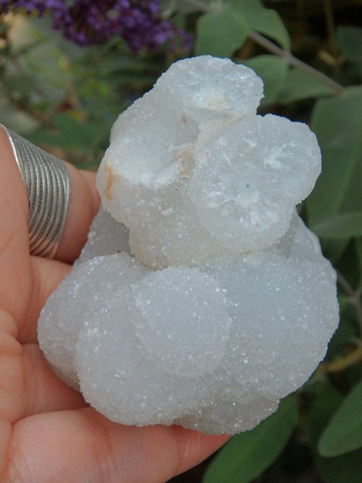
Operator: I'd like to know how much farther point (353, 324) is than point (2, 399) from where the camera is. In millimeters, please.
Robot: 61
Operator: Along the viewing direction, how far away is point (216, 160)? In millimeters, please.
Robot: 156
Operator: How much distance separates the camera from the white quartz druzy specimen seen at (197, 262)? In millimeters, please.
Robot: 162
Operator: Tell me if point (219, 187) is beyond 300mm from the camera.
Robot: no
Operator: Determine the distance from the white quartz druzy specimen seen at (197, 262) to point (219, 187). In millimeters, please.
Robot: 18
